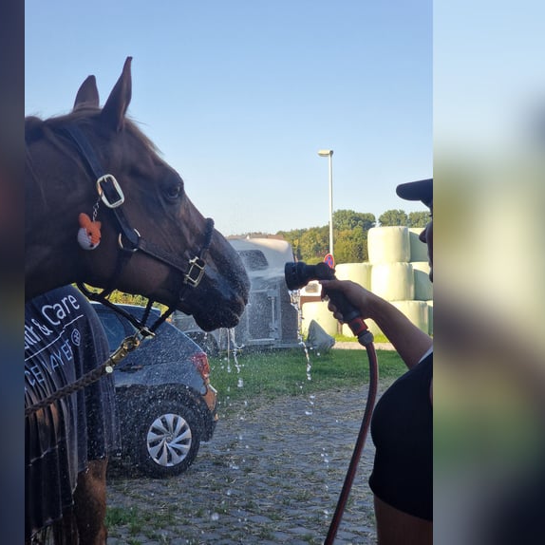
[request] What is the longest measurement of the black halter near (x=134, y=238)?
[reply] 0.56 m
[request] For my lab report, what is the width of the black halter near (x=134, y=238)?
[reply] 0.39 m
[request] So how long's the fox plush charm on halter near (x=93, y=224)?
[reply] 0.21 m
